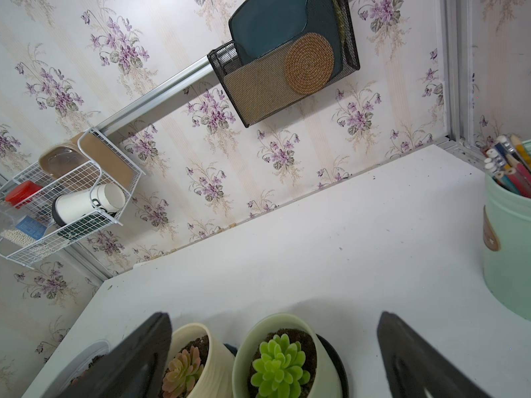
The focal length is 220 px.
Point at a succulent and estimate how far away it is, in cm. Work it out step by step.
Location: (279, 376)
Edges: (252, 365), (302, 365)
Span in pixels = 302 − 252 = 50 px
Real span ≈ 5.3 cm
Distance from the camera = focal length × real span ÷ span in pixels = 220 × 5.3 ÷ 50 = 23.3 cm
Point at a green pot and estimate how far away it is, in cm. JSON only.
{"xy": [292, 322], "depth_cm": 26.5}
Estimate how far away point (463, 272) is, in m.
0.311
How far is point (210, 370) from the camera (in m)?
0.261
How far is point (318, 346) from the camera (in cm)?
22.9
